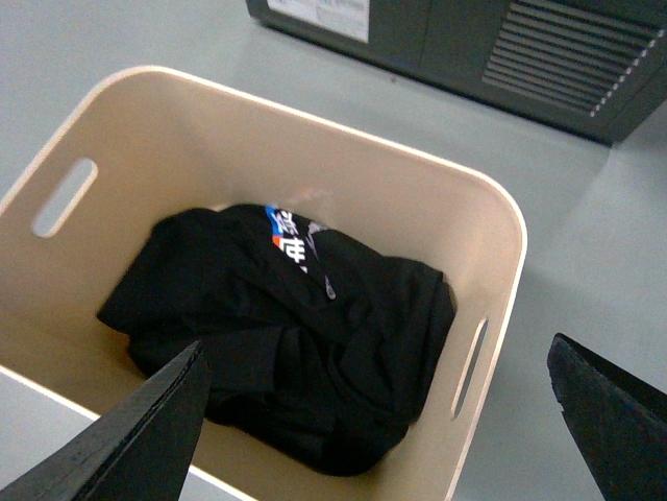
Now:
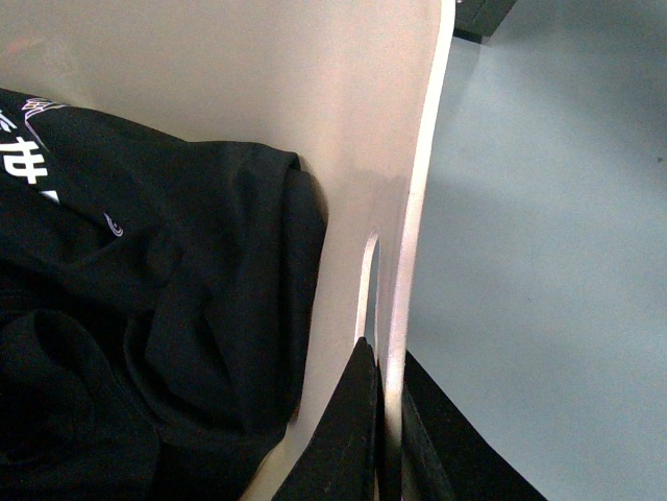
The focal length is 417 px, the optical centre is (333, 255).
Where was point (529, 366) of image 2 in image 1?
hidden
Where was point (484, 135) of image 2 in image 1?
[603, 226]
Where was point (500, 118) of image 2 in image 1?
[622, 213]
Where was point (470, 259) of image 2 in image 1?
[576, 335]
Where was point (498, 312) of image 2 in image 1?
hidden
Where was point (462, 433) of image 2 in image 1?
on the gripper
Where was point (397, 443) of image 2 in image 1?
on the gripper
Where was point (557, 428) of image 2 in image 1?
out of view
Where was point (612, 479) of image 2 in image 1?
out of view
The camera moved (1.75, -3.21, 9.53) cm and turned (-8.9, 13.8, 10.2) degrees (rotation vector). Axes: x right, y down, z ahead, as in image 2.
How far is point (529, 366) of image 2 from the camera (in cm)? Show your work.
In image 1: hidden, so can't triangulate
Depth ~ 43.9 cm
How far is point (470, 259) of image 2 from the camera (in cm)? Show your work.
In image 1: (576, 335)
Lens distortion: small
With the camera's turn undone = (576, 335) rotated by (8.9, -13.8, -10.2) degrees = (458, 234)
Disparity in y = 234 - 259 = -25 px
Pixels from centre = 234 - 255 = -21 px
Depth = (focal length * move down - pixels from centre * move ahead) / disparity = (417 * (-3.21) - (-21) * 9.53) / (-25) = (-1338.57 - (-200.13)) / (-25) = -1138.44 / (-25) = 45.5 cm
